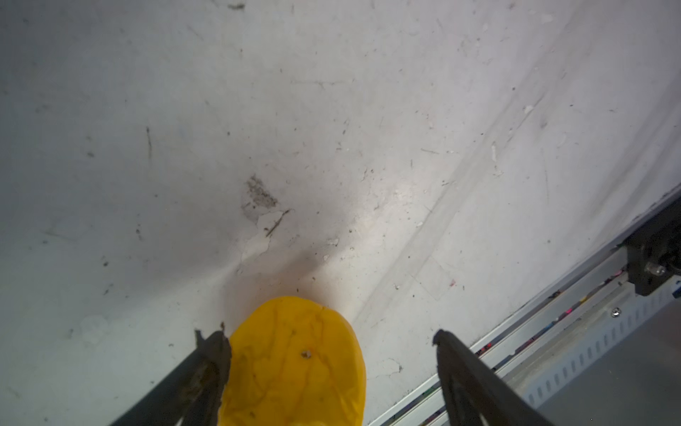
range to the point at <217, 409>: 3 inches
closest to lens, the point at <373, 336> or the point at <307, 356>: the point at <307, 356>
the point at <563, 79> camera distance: 6 inches
depth of the point at <186, 152>: 4 inches
